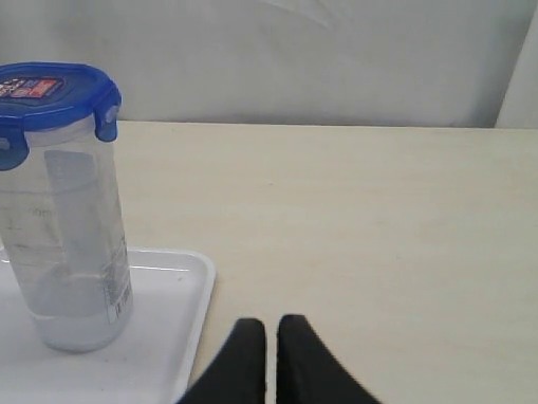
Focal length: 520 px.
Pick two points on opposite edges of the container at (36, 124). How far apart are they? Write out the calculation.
Physical size ≈ 18.3 cm
Edge pixels: (12, 64), (126, 320)
Apparent size = √((126 - 12)² + (320 - 64)²) = 280 px
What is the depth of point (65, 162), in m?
0.274
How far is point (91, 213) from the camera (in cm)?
30.4
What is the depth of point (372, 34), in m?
0.684
